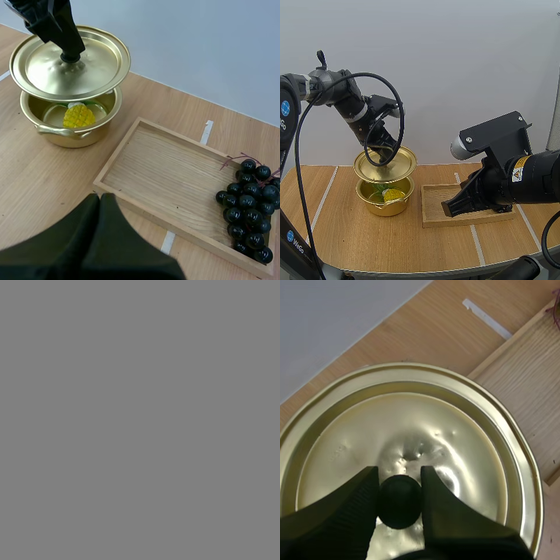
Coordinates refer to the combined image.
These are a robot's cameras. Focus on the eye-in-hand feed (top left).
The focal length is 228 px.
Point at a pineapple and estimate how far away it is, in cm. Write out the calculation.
Pixel: (77, 115)
Endpoints: (64, 115), (94, 115)
Span in the image = 94 - 64 = 30 px
Physical span ~ 4.9 cm
Depth = focal length * physical span / span in the image = 228 * 4.9 / 30 = 37.2 cm
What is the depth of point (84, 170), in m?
0.377
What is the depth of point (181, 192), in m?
0.358
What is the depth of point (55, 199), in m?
0.342
